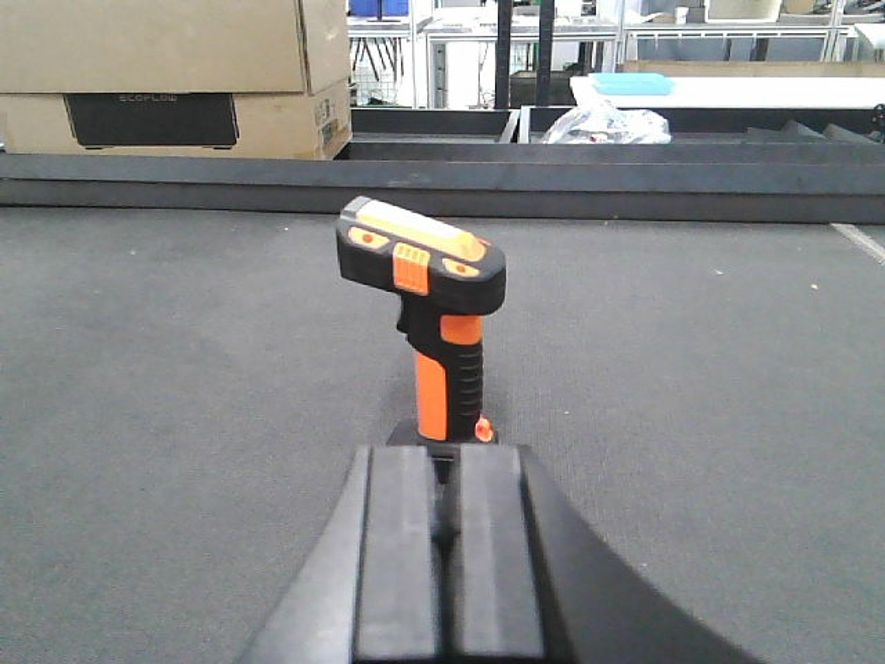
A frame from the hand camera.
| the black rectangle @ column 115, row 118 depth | 98 cm. |
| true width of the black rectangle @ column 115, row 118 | 7 cm. |
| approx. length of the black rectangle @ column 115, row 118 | 24 cm. |
